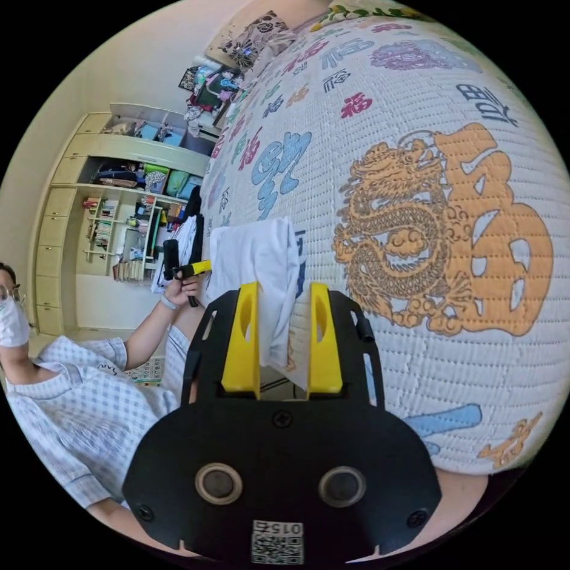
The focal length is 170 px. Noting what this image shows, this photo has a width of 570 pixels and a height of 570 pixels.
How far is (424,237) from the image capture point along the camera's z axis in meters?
0.08

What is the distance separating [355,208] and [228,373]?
0.14 m

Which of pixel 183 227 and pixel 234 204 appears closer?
pixel 234 204

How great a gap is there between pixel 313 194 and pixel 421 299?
139 millimetres

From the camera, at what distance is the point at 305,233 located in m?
0.17

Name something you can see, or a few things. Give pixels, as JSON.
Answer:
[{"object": "white fabric", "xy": [260, 265]}]

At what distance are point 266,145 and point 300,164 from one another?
0.13 m

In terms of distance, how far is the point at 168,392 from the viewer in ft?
0.86

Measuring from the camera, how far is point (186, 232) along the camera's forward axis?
1.741 ft

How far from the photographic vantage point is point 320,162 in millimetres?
156

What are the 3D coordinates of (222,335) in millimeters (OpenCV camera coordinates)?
(-31, 24, 78)

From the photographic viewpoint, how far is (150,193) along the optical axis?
1483mm

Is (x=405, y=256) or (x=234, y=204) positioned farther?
(x=234, y=204)

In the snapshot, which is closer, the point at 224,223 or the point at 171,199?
the point at 224,223

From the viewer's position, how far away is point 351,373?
62 mm

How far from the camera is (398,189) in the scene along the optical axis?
96mm

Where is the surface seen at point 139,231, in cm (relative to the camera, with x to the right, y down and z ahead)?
(-184.3, -67.5, 162.4)

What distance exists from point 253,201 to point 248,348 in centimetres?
25.5
